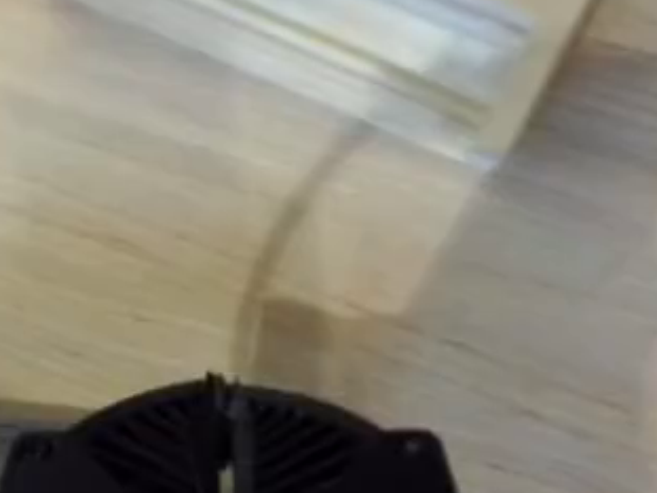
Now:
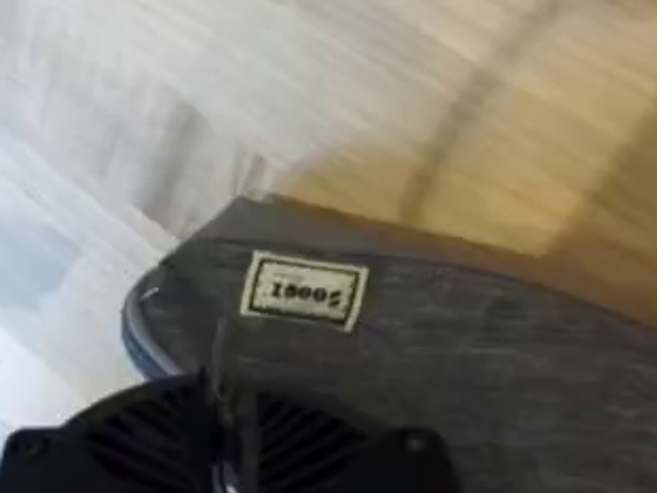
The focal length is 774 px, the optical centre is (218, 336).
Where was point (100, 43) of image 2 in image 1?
out of view
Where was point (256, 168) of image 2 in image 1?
out of view
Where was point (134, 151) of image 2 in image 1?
out of view
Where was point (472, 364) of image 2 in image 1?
out of view
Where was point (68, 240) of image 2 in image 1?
out of view
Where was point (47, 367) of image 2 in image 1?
out of view
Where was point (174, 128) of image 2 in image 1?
out of view
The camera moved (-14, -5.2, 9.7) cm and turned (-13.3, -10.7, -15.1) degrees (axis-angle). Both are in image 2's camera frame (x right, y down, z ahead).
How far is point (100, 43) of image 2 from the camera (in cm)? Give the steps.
Match in image 1: out of view, so can't triangulate
Depth by eye ≈ 29.3 cm
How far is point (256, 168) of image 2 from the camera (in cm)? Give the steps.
Match in image 1: out of view, so can't triangulate
Depth by eye ≈ 27.6 cm
